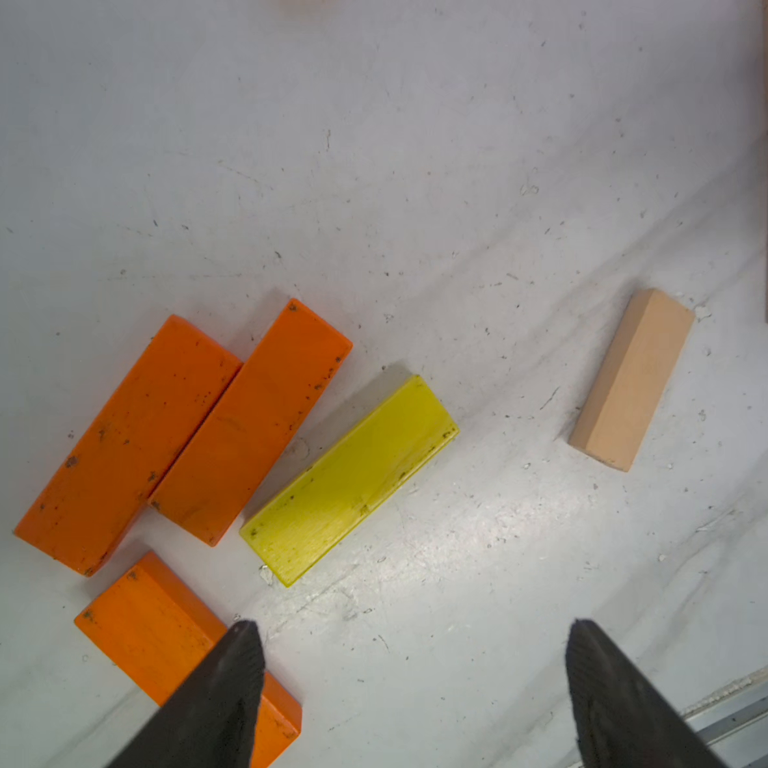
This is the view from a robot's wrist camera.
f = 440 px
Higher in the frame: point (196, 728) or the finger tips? The finger tips
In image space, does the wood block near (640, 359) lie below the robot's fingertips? No
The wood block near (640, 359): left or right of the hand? Right
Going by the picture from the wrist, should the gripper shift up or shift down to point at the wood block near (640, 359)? Up
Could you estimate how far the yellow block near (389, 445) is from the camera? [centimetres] 17.4 cm
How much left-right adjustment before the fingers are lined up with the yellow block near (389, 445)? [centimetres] 0.6 cm to the left
